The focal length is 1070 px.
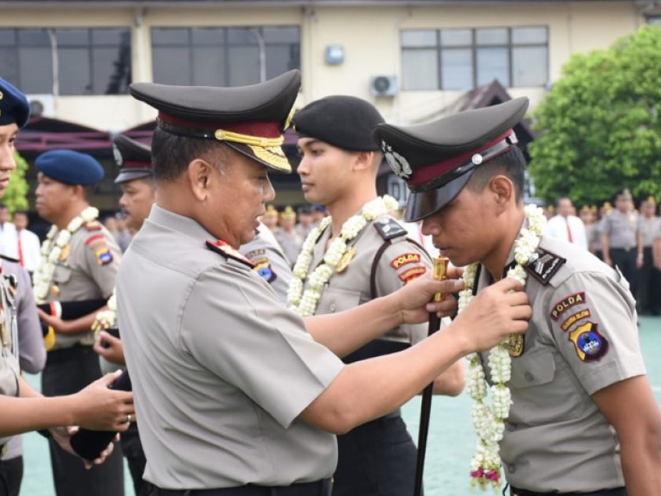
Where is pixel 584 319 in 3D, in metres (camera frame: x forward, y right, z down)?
(2.93, 0.69, 0.19)

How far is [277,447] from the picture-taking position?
290 centimetres

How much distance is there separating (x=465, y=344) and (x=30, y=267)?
19078 mm

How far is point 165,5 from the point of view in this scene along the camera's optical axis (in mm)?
30384

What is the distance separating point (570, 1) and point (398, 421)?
2910cm

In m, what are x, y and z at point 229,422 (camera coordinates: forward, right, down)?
(2.85, -0.27, 0.46)

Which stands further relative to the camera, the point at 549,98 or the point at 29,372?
the point at 549,98

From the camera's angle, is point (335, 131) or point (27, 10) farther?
point (27, 10)

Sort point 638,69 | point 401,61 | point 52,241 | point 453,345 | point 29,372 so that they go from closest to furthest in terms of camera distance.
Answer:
point 453,345 → point 29,372 → point 52,241 → point 638,69 → point 401,61

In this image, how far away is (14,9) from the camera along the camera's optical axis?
99.0 ft

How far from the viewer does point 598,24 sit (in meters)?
32.0

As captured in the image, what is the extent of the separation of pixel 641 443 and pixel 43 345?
2747 millimetres

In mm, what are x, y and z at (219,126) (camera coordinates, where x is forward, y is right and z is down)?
(2947, -304, -333)

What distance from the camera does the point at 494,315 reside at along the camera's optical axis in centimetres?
290

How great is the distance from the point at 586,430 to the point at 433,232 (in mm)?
714

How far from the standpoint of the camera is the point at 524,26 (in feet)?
104

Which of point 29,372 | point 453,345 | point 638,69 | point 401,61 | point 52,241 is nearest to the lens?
point 453,345

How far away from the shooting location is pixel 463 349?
2856 mm

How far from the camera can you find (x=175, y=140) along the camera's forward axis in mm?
3001

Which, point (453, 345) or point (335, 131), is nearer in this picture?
point (453, 345)

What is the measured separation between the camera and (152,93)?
2.97 meters

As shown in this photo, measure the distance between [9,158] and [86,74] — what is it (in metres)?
27.8

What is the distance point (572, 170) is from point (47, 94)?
48.2 ft
